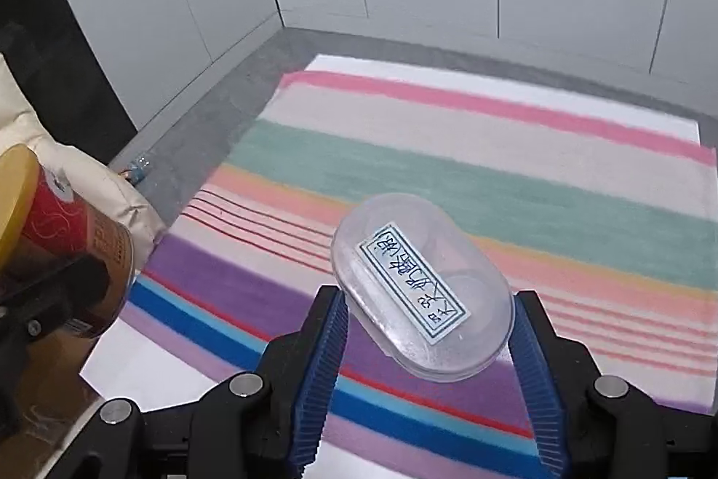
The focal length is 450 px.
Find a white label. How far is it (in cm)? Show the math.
Location: (402, 270)
Opposite edges: (373, 235), (451, 330)
Size in the image = √((451 - 373)² + (330 - 235)²) = 123 px
True size ≈ 3.3 cm
Distance from the camera = focal length · true size / size in the image = 450 · 3.3 / 123 = 12.1 cm
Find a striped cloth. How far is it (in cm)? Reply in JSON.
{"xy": [592, 201], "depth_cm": 42.0}
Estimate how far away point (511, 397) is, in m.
0.31
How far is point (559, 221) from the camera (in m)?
0.41
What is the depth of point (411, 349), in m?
0.11
